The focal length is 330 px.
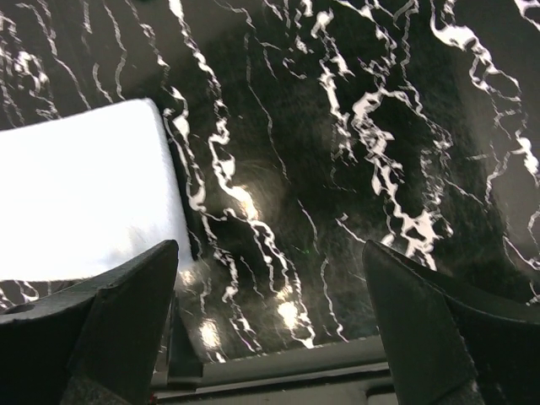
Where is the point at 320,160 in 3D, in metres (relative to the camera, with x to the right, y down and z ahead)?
(0.042, -0.040, 0.295)

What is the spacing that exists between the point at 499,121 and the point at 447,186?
0.062m

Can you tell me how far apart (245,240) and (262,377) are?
6.27 inches

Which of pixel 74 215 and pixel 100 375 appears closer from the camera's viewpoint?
pixel 100 375

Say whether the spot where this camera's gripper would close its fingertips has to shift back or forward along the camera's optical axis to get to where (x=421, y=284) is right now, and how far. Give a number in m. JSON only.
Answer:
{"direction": "back", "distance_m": 0.056}

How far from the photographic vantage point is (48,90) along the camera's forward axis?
0.354m

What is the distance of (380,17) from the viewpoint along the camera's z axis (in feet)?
0.850

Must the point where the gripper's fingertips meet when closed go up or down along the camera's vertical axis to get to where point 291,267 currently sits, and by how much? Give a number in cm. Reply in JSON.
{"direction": "down", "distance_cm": 4.0}

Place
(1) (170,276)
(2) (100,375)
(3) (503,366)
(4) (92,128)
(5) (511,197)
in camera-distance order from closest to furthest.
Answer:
(3) (503,366)
(2) (100,375)
(1) (170,276)
(5) (511,197)
(4) (92,128)

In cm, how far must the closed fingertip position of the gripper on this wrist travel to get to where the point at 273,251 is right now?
17.7

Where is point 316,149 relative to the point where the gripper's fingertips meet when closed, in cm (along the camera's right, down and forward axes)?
(4.0, -6.9, 14.4)

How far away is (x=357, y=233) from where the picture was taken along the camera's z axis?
0.299 m

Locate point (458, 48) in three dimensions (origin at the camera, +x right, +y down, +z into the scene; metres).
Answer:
(0.142, -0.121, 0.250)

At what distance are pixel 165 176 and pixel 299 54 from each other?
0.172m

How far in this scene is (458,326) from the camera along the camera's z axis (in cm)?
7.4

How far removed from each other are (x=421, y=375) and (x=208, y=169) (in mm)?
268

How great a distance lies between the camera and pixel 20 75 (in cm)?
36.0

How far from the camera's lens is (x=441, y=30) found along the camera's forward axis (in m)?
0.250

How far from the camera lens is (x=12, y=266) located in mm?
407

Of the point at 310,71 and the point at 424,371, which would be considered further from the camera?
the point at 310,71

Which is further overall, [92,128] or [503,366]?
[92,128]

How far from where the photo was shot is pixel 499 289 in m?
0.278

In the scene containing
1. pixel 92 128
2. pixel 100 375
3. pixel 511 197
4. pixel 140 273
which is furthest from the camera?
pixel 92 128

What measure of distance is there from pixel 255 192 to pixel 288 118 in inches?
2.98

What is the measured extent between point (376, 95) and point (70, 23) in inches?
12.28

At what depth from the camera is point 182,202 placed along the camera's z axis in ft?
1.114

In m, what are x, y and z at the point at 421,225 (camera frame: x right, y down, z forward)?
(0.128, 0.017, 0.284)
